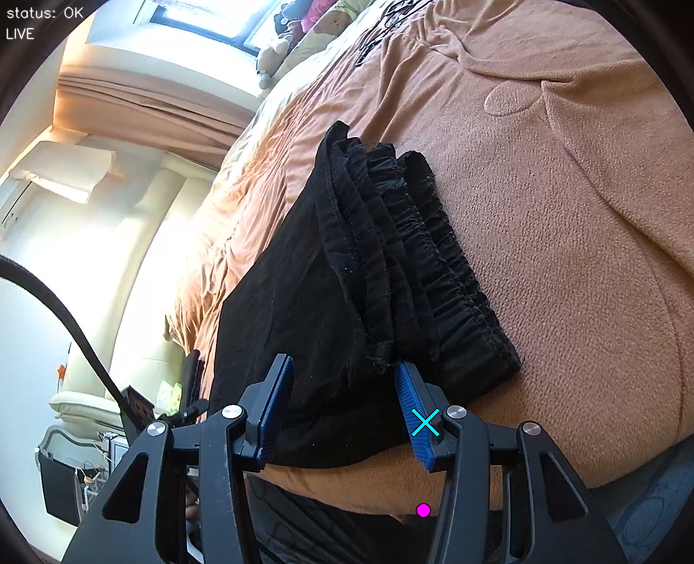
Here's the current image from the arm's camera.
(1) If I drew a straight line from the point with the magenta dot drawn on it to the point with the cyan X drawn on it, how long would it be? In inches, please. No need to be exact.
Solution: The point with the cyan X drawn on it lies at a distance from the point with the magenta dot drawn on it of about 4 inches.
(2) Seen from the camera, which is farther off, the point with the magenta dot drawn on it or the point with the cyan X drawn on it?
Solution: Of the point with the magenta dot drawn on it and the point with the cyan X drawn on it, the one sitting further away is the point with the magenta dot drawn on it.
